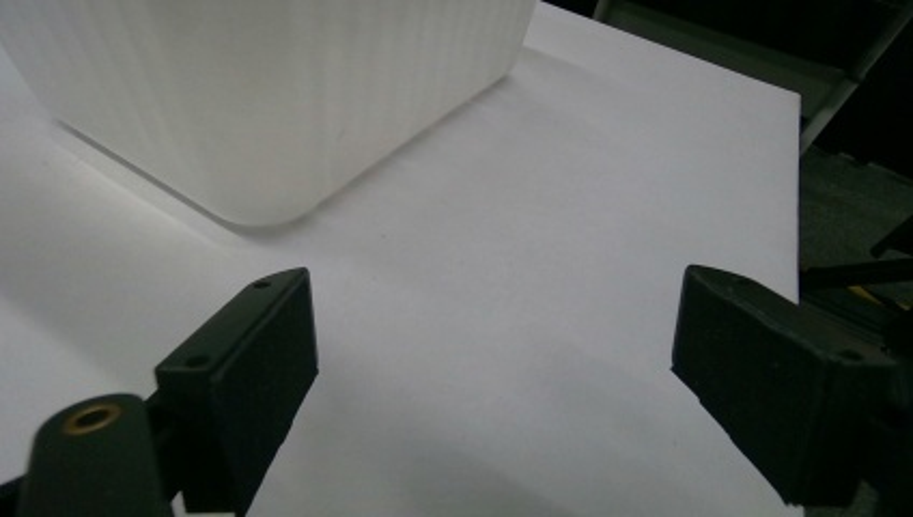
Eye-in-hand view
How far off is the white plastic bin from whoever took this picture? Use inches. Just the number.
5.1
